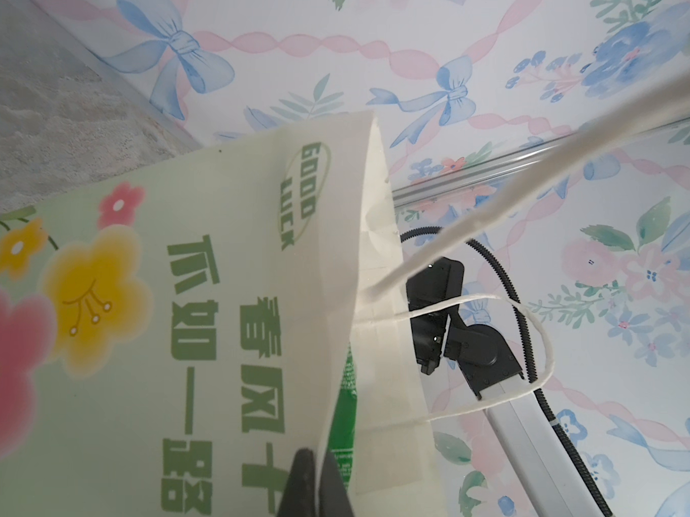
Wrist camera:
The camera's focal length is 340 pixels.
**Question:** Say which is more distant from the camera: the spot at pixel [632, 250] or the spot at pixel [95, 216].
**Answer:** spot at pixel [632, 250]

**Question:** Say which is more distant from the camera: the spot at pixel [648, 347] or the spot at pixel [132, 295].
**Answer:** spot at pixel [648, 347]

**Question:** Now find how far the spot at pixel [132, 295] is from the spot at pixel [632, 250]. Measure in centimetres. Number only.
**Answer:** 83.9

**Question:** At what distance from the camera does the spot at pixel [223, 328] appear in centimetres? Number only.
**Answer:** 11.3

**Question:** What's the camera depth reading for the spot at pixel [203, 340] in centimetres? Number only.
**Answer:** 11.4

**Question:** Report the point-to-point distance between the spot at pixel [95, 216] and the spot at pixel [223, 328]. Measure in centimetres. Number only.
**Answer:** 8.5

**Question:** distance from camera to the spot at pixel [172, 414] in centimetres? Number only.
**Answer:** 10.9

**Question:** Give an estimate of the distance between the spot at pixel [172, 414] and the spot at pixel [203, 340]. Measure in centimetres. Number only.
**Answer:** 2.5

